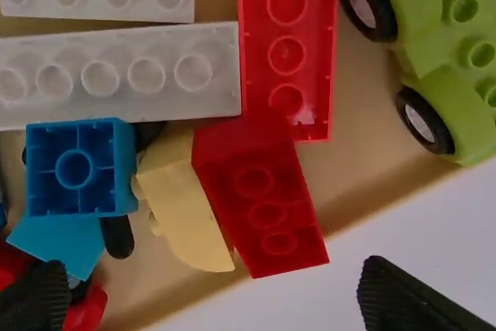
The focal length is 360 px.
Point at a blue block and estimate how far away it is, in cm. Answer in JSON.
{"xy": [82, 165], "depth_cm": 12.2}
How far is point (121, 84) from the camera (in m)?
0.12
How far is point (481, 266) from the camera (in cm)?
17.5
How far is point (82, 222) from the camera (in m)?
0.13
